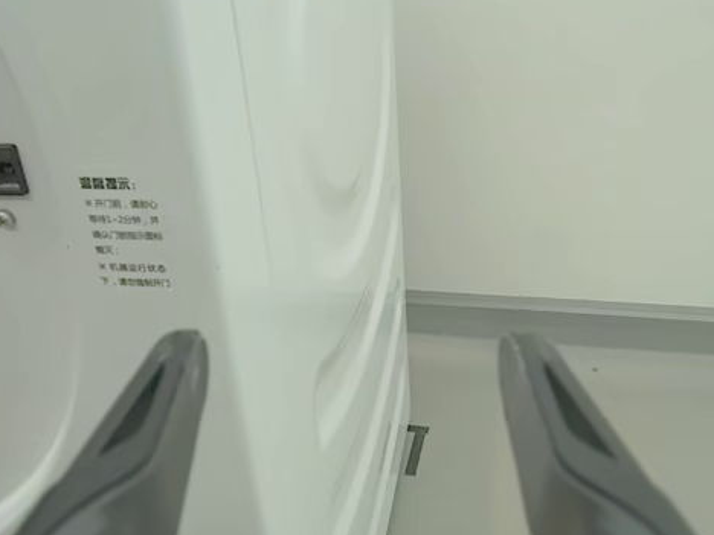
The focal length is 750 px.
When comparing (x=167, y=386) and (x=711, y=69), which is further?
(x=711, y=69)

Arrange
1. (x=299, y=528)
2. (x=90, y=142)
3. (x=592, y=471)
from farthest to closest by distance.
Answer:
(x=299, y=528) > (x=90, y=142) > (x=592, y=471)

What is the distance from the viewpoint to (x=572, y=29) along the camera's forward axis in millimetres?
785

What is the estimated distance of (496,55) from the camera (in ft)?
2.650

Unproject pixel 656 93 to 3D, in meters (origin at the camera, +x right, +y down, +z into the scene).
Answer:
(0.301, -0.176, 0.794)

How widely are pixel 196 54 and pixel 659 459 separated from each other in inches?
26.74

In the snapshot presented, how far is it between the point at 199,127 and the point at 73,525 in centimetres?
19.5

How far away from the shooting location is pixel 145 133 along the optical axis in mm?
248

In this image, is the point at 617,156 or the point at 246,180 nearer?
the point at 246,180

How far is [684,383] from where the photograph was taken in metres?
0.873

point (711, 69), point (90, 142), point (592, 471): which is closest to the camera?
point (592, 471)

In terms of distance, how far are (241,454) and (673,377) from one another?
718mm

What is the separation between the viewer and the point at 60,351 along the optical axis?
309mm

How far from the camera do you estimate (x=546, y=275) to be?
0.895 metres

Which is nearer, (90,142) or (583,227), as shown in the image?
(90,142)

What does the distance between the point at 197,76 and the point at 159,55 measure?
0.045 ft

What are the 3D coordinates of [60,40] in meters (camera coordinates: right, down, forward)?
(-0.094, -0.072, 0.239)

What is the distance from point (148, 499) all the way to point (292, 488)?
0.292m

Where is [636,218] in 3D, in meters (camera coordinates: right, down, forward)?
(0.304, -0.054, 0.848)

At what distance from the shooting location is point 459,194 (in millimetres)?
875

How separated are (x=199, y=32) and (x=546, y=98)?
627 millimetres

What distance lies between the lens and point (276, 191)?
13.05 inches

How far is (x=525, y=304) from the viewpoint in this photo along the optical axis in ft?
3.011
